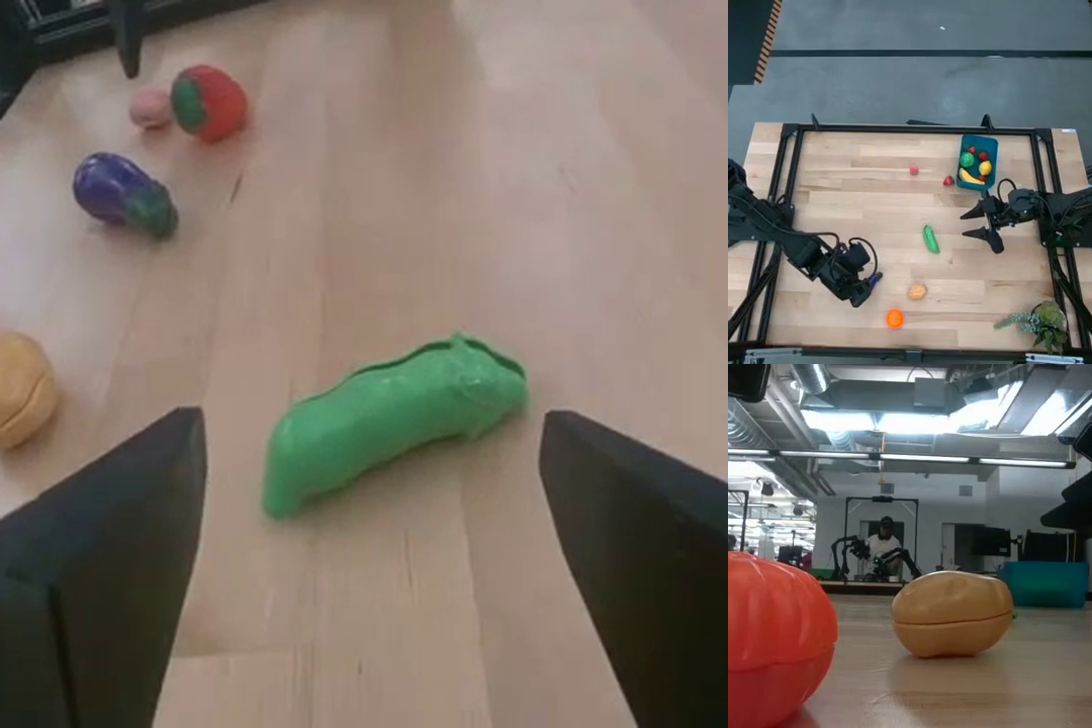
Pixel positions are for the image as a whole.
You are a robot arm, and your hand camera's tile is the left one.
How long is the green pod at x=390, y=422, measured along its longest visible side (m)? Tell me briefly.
The actual length of the green pod at x=390, y=422 is close to 0.091 m.
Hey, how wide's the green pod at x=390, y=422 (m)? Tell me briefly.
The width across the green pod at x=390, y=422 works out to 0.031 m.
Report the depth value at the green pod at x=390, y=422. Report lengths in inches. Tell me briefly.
The estimated depth of the green pod at x=390, y=422 from the camera is 8.8 in.
